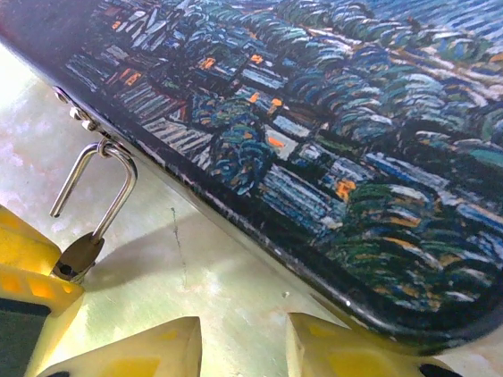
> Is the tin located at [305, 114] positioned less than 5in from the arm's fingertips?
Yes.
